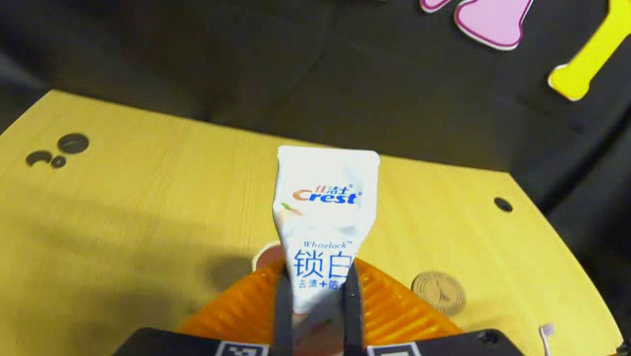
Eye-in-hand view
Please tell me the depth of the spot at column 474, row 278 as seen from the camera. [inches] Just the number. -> 16.8
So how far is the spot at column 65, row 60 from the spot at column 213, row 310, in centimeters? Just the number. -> 49.8
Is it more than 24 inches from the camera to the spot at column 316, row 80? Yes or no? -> No
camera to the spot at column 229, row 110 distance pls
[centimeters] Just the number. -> 48.1
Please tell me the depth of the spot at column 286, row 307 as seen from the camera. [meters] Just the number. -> 0.108
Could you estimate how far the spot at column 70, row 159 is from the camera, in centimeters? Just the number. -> 34.3
